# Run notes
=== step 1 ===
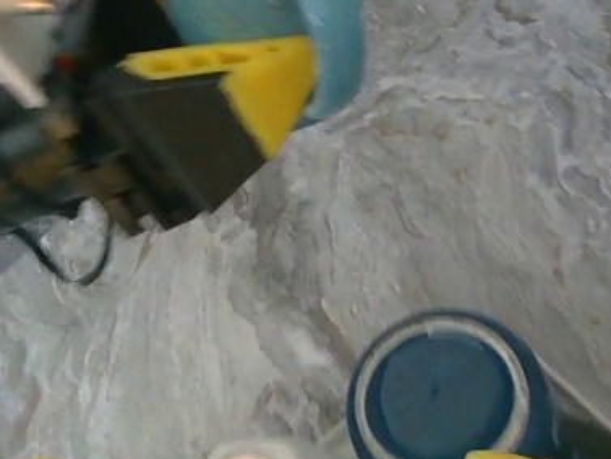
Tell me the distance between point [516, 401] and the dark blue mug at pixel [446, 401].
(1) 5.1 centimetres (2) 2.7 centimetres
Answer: (2) 2.7 centimetres
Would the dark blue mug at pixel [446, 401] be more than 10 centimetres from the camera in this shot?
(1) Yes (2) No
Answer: (1) Yes
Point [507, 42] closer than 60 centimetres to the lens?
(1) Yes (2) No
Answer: (1) Yes
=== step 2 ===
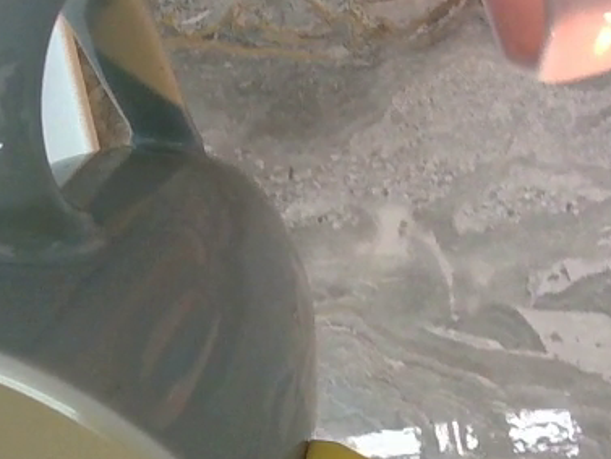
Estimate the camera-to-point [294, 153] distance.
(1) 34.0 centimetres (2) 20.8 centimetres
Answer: (2) 20.8 centimetres
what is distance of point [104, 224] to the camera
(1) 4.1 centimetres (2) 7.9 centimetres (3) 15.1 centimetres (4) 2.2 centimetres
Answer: (2) 7.9 centimetres
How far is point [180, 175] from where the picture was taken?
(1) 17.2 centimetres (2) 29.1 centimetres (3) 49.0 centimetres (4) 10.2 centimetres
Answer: (4) 10.2 centimetres
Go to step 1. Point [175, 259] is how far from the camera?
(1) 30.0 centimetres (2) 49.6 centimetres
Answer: (2) 49.6 centimetres
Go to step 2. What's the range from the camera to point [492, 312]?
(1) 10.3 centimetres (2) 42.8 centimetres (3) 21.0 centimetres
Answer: (3) 21.0 centimetres
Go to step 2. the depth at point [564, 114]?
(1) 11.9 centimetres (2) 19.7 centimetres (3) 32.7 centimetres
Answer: (2) 19.7 centimetres
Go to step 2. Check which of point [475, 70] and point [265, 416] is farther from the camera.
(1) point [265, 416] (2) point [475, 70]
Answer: (2) point [475, 70]
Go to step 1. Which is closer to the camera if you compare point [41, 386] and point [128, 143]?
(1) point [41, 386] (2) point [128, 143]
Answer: (2) point [128, 143]
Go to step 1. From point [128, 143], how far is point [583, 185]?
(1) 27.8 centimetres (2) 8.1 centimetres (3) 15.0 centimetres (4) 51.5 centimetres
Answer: (1) 27.8 centimetres
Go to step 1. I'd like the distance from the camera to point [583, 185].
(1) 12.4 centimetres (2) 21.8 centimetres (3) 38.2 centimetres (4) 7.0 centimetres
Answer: (3) 38.2 centimetres
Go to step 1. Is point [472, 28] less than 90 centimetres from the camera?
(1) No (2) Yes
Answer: (2) Yes
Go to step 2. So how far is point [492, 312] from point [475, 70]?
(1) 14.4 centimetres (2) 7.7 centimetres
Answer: (2) 7.7 centimetres
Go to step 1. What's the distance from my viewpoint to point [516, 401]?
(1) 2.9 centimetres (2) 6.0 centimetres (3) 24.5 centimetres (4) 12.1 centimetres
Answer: (3) 24.5 centimetres
